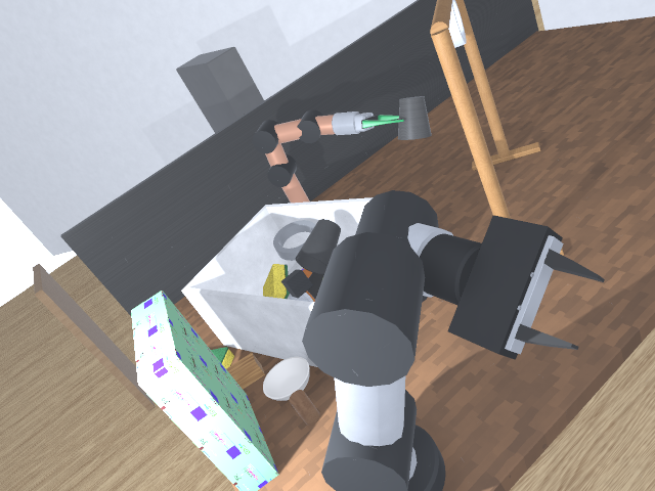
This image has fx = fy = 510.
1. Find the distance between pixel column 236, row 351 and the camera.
~1112 millimetres.
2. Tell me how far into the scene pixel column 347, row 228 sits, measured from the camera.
~1111 millimetres.
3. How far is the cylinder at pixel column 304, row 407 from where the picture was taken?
~829 millimetres.
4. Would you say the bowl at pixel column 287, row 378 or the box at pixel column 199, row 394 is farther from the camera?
The bowl.
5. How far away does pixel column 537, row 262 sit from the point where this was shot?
~493 millimetres.
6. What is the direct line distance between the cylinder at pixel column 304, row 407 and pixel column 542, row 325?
~399 millimetres.
